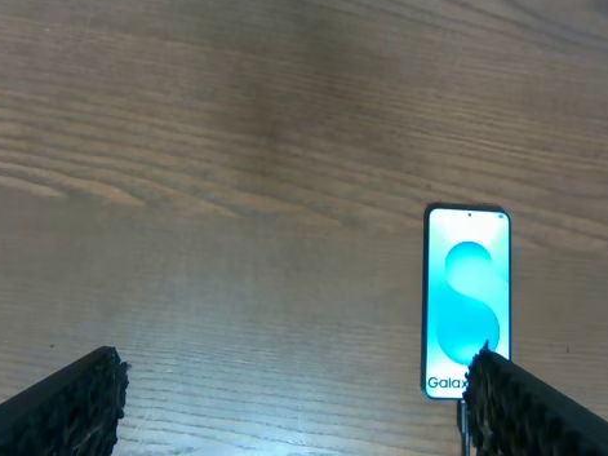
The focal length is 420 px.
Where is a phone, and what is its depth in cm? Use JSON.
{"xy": [467, 240], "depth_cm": 35.3}
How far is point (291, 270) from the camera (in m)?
0.340
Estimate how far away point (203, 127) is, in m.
0.343
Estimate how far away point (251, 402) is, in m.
0.325
